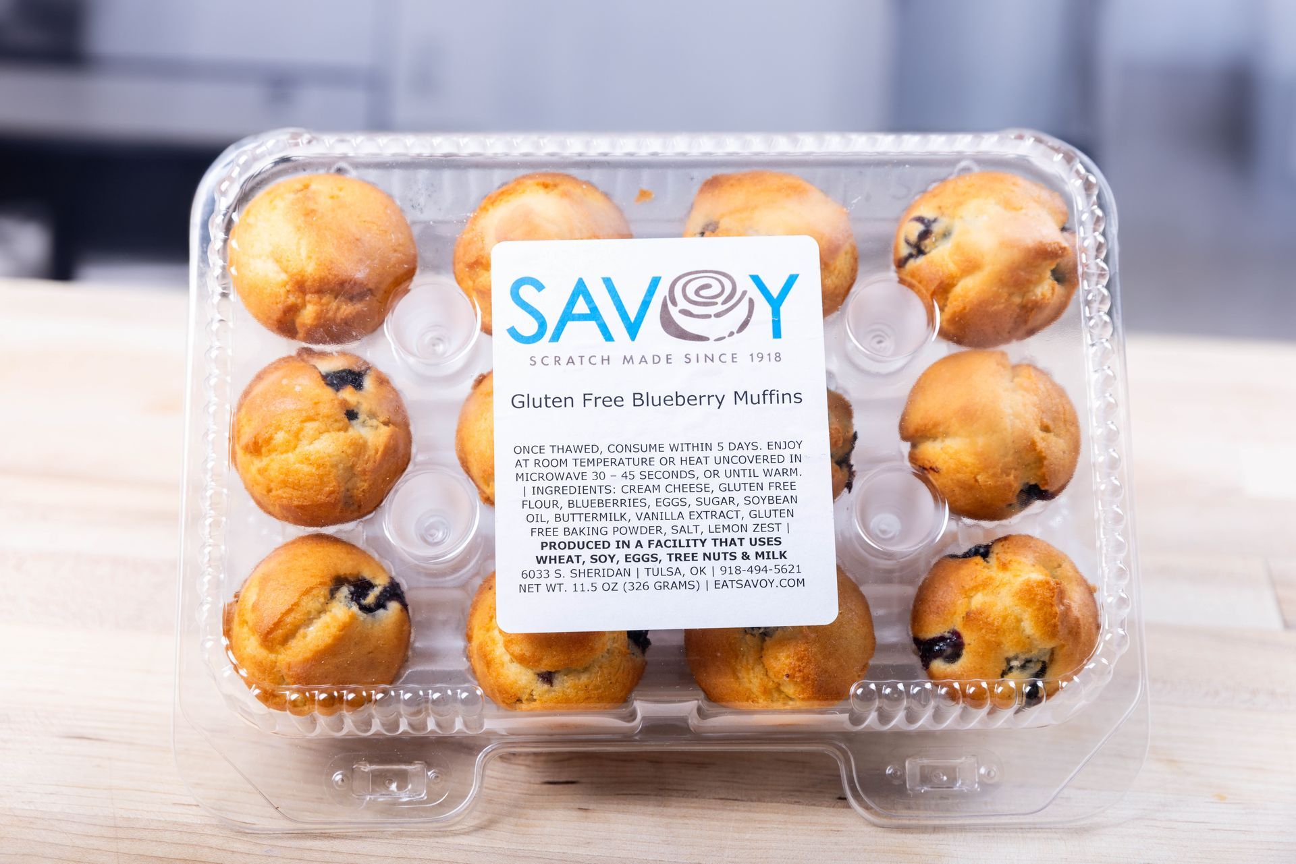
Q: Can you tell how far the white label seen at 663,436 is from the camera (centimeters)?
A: 36.4 cm or so.
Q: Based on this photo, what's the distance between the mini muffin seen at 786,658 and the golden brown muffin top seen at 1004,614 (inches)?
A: ~2.2 in
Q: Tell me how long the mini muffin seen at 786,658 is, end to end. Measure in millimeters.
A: 47 mm or so.
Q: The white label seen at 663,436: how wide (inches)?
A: Maybe 3.3 in.
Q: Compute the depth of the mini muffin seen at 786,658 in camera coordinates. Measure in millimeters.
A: 365 mm or so.
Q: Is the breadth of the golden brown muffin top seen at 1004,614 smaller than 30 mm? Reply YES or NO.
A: NO.
